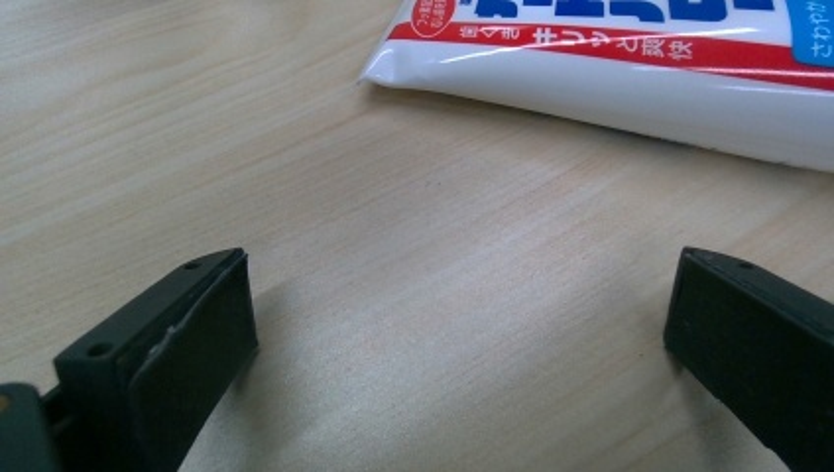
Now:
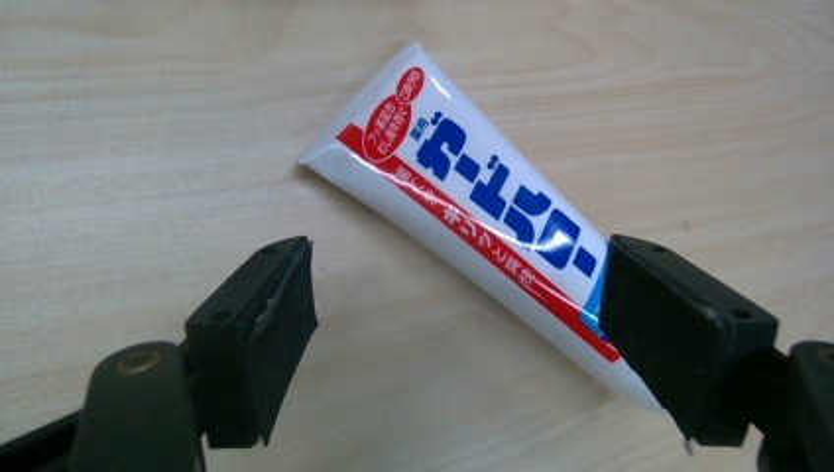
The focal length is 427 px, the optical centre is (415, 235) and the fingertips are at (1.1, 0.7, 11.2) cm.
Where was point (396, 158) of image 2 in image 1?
[454, 23]
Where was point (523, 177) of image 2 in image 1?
out of view
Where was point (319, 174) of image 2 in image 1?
[382, 83]
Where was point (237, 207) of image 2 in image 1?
[312, 155]
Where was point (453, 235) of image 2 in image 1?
[556, 56]
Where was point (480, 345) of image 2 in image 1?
[671, 207]
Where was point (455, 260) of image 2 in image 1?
[575, 90]
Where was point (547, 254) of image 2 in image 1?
[692, 14]
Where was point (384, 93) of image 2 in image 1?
out of view
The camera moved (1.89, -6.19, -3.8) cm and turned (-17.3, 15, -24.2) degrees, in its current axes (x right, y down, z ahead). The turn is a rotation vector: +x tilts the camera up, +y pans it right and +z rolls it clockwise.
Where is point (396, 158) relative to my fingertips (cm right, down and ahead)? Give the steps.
Same point in image 1: (454, 23)
Lens distortion: small
Without the rotation = (454, 23) rotated by (17.3, -15, 24.2) degrees = (472, -142)
Shift in y = -142 − 158 = -300 px
Pixels from centre = -142 − 235 = -377 px
Depth = (focal length × move down − pixels from centre × move ahead) / shift = (427 × (-6.19) − (-377) × (-3.8)) / (-300) = (-2643.13 − 1432.6) / (-300) = -4075.73 / (-300) = 13.6 cm
Right of the camera = (x − centre x) × depth / focal length = (396 − 415) × 13.6 / 427 = -0.6 cm
Down from the camera = (y − centre y) × depth / focal length = (158 − 235) × 13.6 / 427 = -2.5 cm
Offset = (right, down, depth) − fingertips = (-0.6, -2.5, 13.6) − (1.1, 0.7, 11.2) = (-1.7, -3.2, 2.4) cm
Between the fingers? no
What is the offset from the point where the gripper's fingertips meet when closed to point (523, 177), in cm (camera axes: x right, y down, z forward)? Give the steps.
Same point in image 1: out of view, so can't triangulate
Depth by eye ≈ 14.4 cm
Right of the camera = (x − centre x) × depth / focal length = (523 − 415) × 14.4 / 427 = 3.6 cm
Down from the camera = (y − centre y) × depth / focal length = (177 − 235) × 14.4 / 427 = -2.0 cm
Offset = (right, down, depth) − fingertips = (3.6, -2.0, 14.4) − (1.1, 0.7, 11.2) = (2.5, -2.7, 3.2) cm
Between the fingers? no
